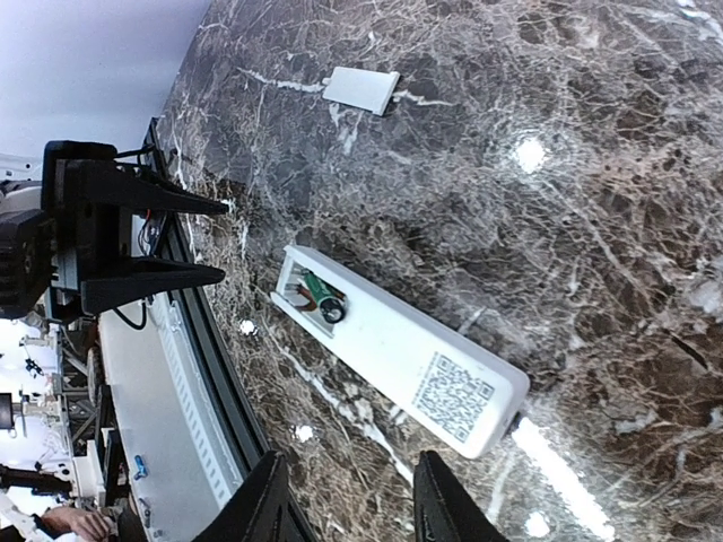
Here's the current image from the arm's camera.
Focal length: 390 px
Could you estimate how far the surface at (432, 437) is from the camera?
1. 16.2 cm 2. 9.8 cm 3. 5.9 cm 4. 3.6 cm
1. 16.2 cm
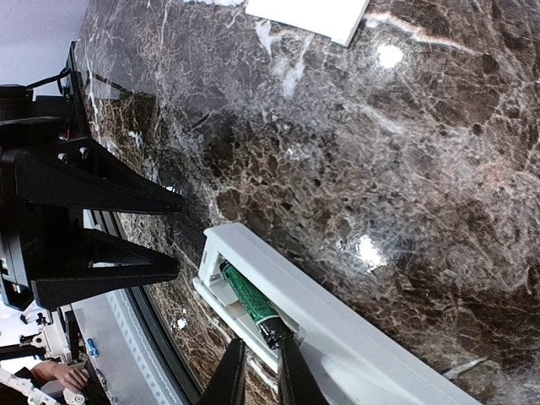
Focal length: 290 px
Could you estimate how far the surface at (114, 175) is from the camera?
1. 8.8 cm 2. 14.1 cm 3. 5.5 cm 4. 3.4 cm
2. 14.1 cm
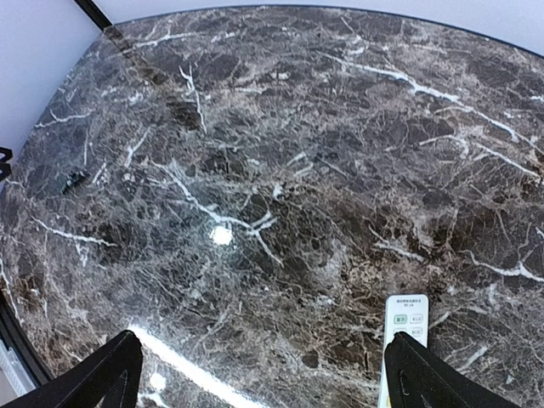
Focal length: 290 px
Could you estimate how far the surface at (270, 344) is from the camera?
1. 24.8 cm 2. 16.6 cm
1. 24.8 cm
